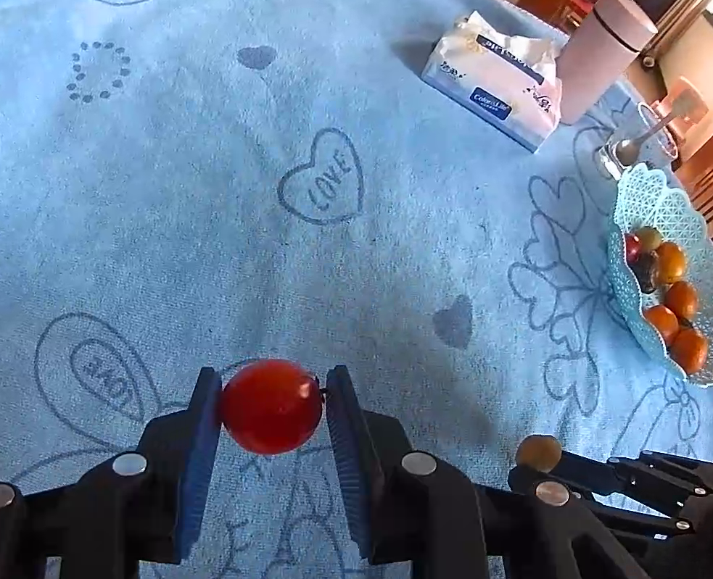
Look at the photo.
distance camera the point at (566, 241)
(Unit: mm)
I'd say 352 millimetres.
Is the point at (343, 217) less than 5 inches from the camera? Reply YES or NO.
NO.
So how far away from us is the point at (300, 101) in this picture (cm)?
Estimated at 30.7 centimetres.
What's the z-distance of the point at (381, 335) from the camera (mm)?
Roughly 263 millimetres from the viewpoint.
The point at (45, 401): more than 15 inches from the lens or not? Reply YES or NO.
NO.
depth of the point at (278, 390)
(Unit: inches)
I'd estimate 4.5 inches.
